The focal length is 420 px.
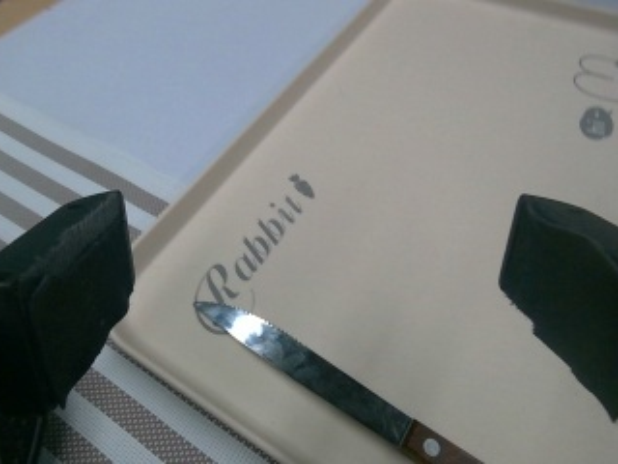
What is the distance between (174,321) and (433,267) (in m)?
0.13

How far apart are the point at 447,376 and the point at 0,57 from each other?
39.2cm

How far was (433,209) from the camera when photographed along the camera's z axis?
0.23 meters

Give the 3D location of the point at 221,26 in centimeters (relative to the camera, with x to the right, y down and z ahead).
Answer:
(-7.3, -17.1, 34.4)

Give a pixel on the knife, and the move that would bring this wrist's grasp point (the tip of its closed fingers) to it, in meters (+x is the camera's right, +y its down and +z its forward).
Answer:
(313, 372), offset (0.003, 0.065, 0.074)

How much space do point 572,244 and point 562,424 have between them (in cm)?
13.5

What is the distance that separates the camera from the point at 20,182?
24.6cm

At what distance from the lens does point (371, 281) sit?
0.683ft

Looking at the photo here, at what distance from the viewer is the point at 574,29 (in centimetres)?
33.1

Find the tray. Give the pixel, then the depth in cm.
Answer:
[418, 223], 22.8 cm

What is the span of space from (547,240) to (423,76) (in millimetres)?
248

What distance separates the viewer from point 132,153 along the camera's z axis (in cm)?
25.9

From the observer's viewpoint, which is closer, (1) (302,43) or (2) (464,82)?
(2) (464,82)

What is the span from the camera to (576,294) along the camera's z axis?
77 millimetres

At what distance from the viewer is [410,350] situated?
0.19 meters

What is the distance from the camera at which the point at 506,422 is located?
0.17 meters

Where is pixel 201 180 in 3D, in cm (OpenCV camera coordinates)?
(-6.0, -2.8, 23.0)

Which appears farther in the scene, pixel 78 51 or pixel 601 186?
pixel 78 51

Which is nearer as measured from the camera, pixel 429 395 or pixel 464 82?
pixel 429 395
